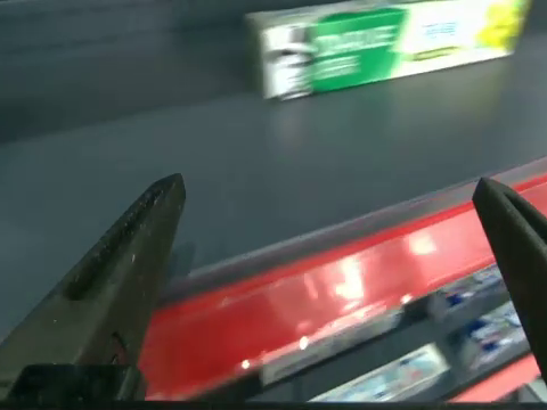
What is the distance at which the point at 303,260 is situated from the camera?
0.166 metres

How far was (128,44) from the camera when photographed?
1.111 ft

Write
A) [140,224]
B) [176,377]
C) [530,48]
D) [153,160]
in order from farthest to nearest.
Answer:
[530,48]
[153,160]
[176,377]
[140,224]

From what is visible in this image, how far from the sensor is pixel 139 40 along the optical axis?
0.346 meters

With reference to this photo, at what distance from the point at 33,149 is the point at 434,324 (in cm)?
54.5

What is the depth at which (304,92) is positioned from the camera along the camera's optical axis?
0.273 m

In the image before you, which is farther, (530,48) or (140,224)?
(530,48)

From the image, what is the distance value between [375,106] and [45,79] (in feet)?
0.790

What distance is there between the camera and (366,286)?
0.578ft

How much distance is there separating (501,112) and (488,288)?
0.391 metres

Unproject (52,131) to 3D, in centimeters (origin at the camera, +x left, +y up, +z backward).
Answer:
(13.4, 4.5, -23.8)

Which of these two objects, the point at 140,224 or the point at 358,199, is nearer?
the point at 140,224

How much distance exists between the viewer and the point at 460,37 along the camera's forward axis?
294 mm

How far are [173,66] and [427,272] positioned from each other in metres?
0.252

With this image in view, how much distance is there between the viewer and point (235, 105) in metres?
0.264

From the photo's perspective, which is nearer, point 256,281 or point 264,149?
point 256,281

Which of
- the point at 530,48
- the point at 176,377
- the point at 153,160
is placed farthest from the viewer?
the point at 530,48

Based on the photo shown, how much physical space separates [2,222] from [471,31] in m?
0.341

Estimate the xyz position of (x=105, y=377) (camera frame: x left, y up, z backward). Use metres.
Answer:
(0.029, -0.030, -0.067)

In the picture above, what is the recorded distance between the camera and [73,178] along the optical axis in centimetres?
20.5

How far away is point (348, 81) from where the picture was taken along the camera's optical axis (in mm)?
280

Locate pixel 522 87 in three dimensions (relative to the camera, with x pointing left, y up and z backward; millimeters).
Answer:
(-196, 93, -281)

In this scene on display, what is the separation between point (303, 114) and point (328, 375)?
0.393 metres
